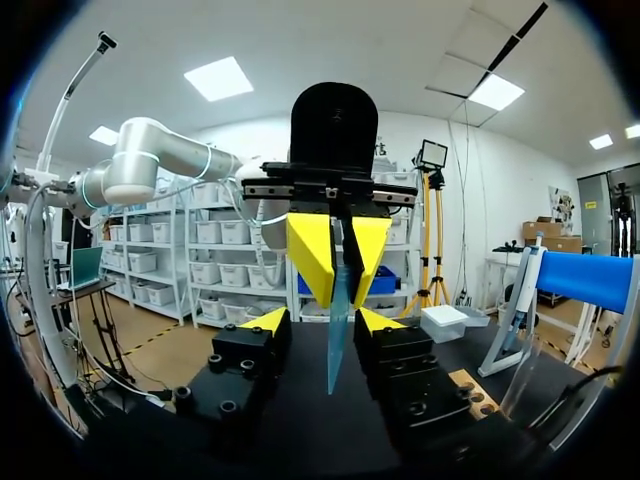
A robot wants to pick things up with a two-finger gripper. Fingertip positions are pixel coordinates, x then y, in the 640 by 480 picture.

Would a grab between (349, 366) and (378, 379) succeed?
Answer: No

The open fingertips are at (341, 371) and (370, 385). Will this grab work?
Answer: No

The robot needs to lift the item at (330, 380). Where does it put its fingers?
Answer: [[302, 396], [352, 381]]

